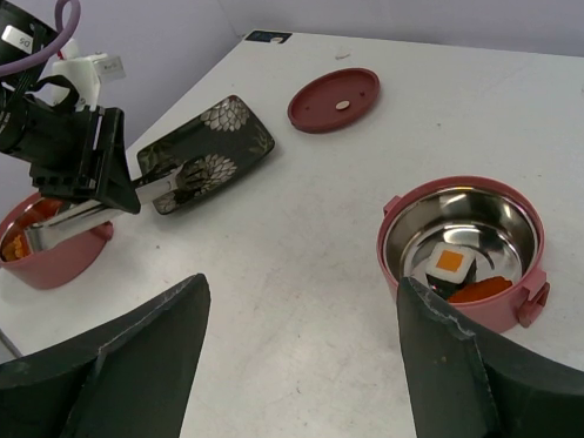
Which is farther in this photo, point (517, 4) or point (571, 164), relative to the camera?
point (517, 4)

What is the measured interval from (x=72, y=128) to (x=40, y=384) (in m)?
0.458

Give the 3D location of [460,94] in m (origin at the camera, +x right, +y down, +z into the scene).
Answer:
(0.229, -0.170, 0.619)

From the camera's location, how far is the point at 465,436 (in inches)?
3.19

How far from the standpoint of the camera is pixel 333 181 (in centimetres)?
59.9

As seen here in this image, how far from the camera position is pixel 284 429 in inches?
16.31

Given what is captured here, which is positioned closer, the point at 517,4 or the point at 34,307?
the point at 517,4

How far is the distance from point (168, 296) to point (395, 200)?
0.357 m

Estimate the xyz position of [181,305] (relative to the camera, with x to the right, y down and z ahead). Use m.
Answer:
(-0.030, 0.024, 0.125)

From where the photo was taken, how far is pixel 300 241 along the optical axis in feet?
1.818

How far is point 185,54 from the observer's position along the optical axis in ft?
3.062

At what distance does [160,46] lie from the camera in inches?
35.00

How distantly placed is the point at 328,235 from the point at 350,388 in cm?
18.8

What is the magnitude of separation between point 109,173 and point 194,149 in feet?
0.857

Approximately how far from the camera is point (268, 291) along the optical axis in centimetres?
52.3

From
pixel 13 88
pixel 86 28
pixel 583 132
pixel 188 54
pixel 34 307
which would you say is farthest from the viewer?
pixel 188 54

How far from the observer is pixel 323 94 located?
28.51 inches

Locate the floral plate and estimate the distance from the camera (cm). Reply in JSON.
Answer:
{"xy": [203, 155], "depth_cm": 72.7}
